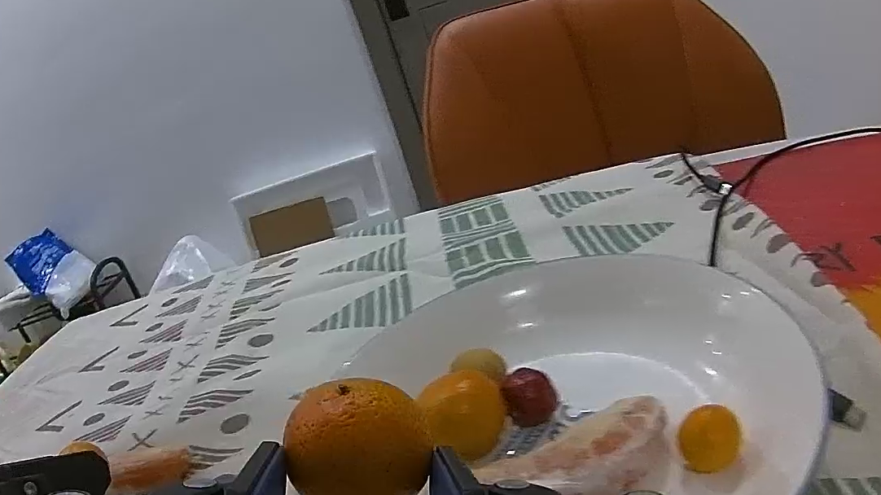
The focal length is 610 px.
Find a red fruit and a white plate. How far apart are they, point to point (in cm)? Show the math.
Red fruit: pixel (530, 396), depth ~ 23.9 cm
White plate: pixel (782, 319), depth ~ 19.6 cm
Offset in the image plane ~ 10.0 cm
Depth offset = 23.9 - 19.6 = 4.3 cm
Distance = sqrt(offset in the image plane**2 + depth offset**2) = sqrt(10.0**2 + 4.3**2) = 10.9 cm
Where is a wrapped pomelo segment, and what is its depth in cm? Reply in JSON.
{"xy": [596, 446], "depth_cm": 19.9}
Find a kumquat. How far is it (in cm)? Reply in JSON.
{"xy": [708, 436], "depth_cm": 18.2}
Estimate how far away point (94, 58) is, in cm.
161.8
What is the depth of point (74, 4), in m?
1.537
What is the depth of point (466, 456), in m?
0.237
